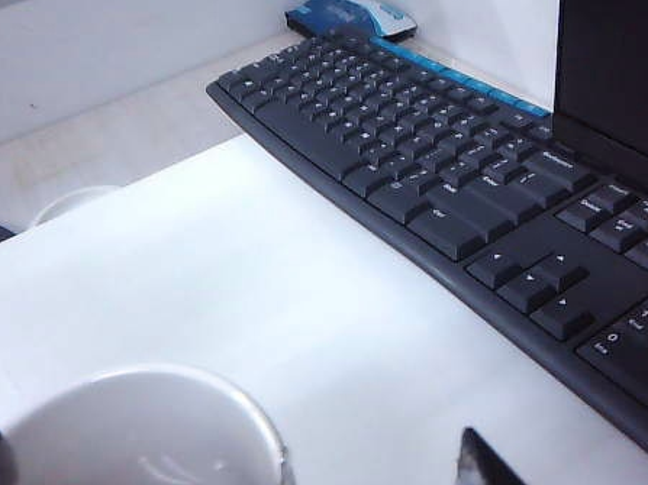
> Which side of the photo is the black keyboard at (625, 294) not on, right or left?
left
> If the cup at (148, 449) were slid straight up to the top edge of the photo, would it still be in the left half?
yes
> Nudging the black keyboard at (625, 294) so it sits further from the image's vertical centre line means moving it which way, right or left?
right
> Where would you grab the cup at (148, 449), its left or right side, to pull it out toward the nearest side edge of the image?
left
